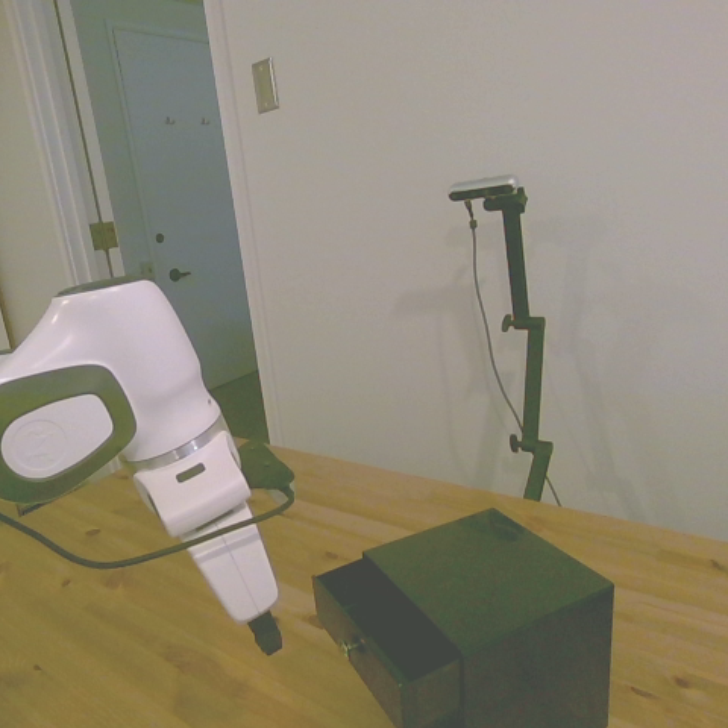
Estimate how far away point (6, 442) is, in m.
0.37
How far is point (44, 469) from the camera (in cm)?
38.1
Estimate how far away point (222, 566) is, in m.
0.41
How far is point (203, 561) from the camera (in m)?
0.40
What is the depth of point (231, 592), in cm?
40.8
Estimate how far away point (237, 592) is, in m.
0.41
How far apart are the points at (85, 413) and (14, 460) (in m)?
0.05
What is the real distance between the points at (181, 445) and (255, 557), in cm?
9.7
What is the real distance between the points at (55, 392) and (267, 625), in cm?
27.0
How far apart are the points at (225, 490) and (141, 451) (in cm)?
7.3
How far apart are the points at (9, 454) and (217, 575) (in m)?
0.16
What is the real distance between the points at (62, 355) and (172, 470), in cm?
11.3
